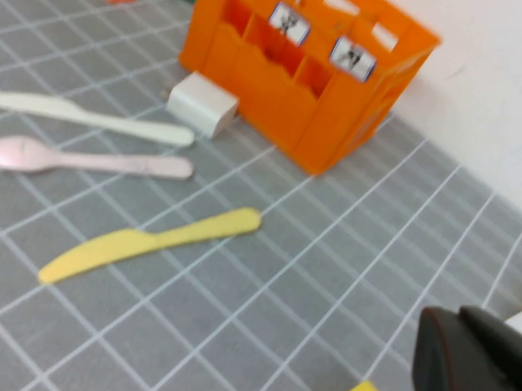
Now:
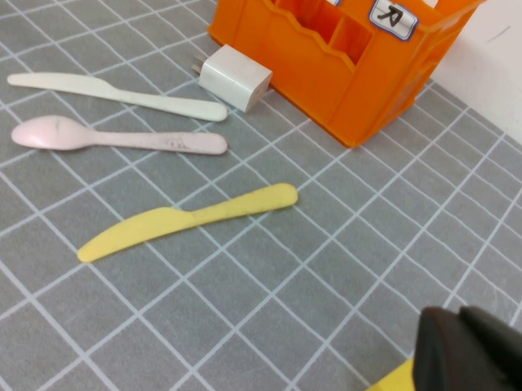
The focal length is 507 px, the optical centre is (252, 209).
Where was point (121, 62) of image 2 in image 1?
[89, 85]
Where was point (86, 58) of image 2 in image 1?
[55, 80]
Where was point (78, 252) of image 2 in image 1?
[39, 272]
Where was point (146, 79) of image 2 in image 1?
[114, 103]
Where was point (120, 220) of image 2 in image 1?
[82, 241]
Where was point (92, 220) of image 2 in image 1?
[55, 241]
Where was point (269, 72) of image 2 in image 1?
[236, 101]
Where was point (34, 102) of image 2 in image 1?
[0, 123]
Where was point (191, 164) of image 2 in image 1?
[157, 188]
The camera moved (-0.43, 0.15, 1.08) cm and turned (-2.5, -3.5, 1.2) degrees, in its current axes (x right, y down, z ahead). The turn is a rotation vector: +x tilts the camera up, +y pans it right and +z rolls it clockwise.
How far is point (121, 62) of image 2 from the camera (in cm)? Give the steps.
Match in image 1: (89, 85)
Lens distortion: small
Corrected for the turn = (89, 85) rotated by (2.5, 3.5, -1.2) degrees = (118, 67)
Disparity in y = 67 − 62 = 5 px, too small to triangulate
Depth ≈ 46.6 cm
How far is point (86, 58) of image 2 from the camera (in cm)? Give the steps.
Match in image 1: (55, 80)
Lens distortion: small
Corrected for the turn = (55, 80) rotated by (2.5, 3.5, -1.2) degrees = (85, 63)
Disparity in y = 63 − 58 = 5 px, too small to triangulate
Depth ≈ 45.6 cm
